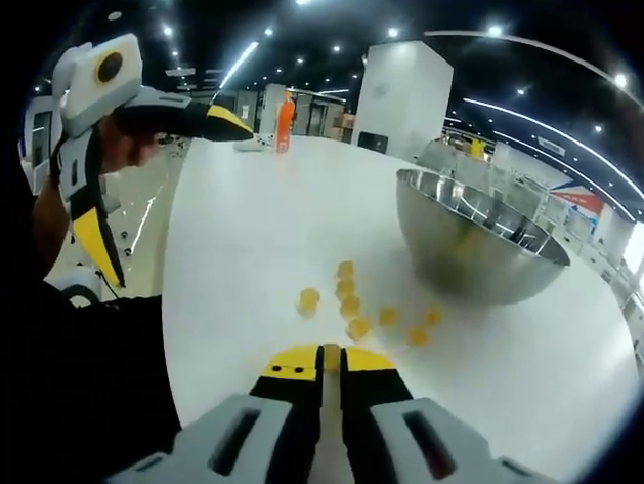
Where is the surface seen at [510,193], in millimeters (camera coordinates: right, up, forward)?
(1901, 503, 1529)

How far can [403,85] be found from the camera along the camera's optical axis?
2.247 m

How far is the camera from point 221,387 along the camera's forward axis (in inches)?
3.53

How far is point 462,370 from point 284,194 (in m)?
0.337

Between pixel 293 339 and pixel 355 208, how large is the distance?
25.0 cm

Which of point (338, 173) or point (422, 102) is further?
point (422, 102)

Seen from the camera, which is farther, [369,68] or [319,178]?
[369,68]

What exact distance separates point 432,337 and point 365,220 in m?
0.194

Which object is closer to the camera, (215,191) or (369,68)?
(215,191)

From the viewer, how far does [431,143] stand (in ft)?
7.081

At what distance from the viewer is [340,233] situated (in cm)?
25.9

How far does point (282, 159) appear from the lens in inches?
24.63

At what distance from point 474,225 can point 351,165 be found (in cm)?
62.5

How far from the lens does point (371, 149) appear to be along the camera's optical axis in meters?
2.697

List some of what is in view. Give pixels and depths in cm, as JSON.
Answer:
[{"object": "candy", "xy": [331, 356], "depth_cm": 11.5}, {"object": "stainless steel bowl", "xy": [476, 241], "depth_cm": 10.7}]

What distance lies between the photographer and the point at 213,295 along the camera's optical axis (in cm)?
14.6

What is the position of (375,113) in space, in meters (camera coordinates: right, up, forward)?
(0.776, 1.936, 2.763)

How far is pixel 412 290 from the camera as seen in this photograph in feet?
0.597
